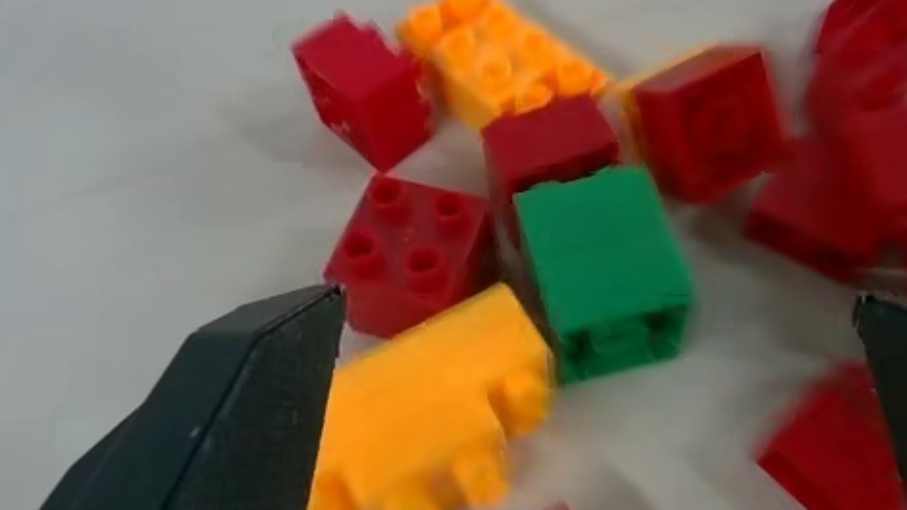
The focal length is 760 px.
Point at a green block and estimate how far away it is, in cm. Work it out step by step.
Location: (601, 256)
Opposite edges: (579, 180), (636, 364)
Apparent span = √((636 − 579)² + (364 − 180)²) = 193 px
Real span ≈ 4.6 cm
Depth = focal length × real span ÷ apparent span = 760 × 4.6 ÷ 193 = 18.1 cm
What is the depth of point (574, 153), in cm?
18.8
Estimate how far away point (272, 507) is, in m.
0.076
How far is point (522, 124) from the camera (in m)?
0.197
